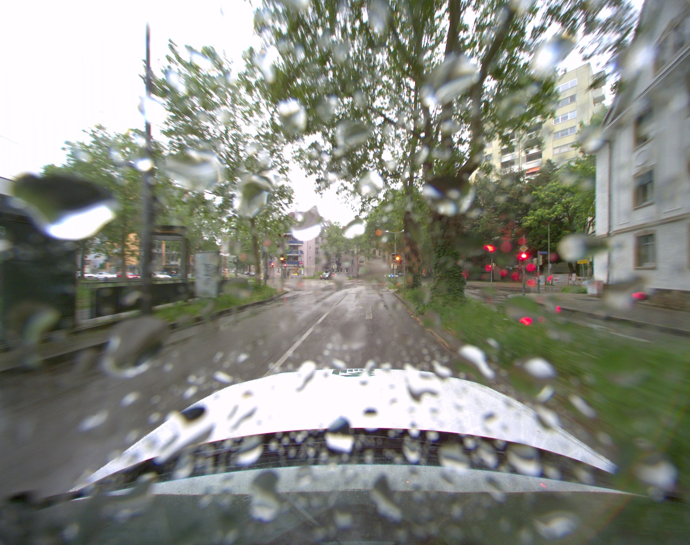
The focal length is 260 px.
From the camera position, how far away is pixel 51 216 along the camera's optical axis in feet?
17.4

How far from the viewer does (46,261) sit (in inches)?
204

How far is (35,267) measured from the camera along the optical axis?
4989mm

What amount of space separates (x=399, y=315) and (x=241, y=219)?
50.1 ft

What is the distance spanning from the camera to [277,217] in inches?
846

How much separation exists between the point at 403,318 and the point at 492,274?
4574 cm

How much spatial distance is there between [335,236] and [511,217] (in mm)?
39214

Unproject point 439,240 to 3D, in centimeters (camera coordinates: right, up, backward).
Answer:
(321, 108, -921)

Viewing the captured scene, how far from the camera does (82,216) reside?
5.87m

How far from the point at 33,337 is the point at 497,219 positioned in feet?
175

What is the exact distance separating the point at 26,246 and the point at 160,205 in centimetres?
317

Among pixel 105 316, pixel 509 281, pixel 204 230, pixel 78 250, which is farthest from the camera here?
pixel 204 230

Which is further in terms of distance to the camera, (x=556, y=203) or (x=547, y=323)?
(x=556, y=203)

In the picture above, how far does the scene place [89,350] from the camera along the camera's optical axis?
497 cm

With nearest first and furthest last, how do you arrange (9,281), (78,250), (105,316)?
(9,281) → (78,250) → (105,316)

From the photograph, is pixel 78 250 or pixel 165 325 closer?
pixel 78 250

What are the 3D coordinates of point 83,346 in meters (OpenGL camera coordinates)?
(-5.18, -1.45, -5.03)

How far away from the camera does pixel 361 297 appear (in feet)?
51.2

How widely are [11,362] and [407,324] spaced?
7.88m

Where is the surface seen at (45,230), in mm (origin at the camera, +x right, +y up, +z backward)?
(-6093, 796, -5167)

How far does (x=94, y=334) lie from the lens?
5.91 metres

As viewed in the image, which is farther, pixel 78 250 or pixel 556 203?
pixel 556 203

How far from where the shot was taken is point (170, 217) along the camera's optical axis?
95.3 feet
